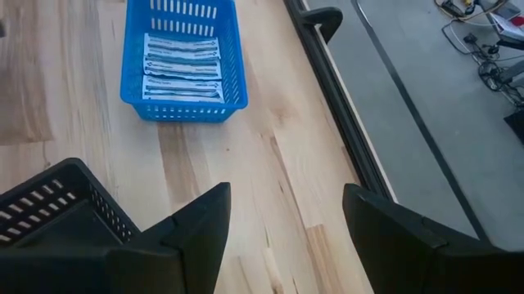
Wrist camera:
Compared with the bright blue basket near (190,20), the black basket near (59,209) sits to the left in the photo.
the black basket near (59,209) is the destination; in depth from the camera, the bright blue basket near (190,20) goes closer
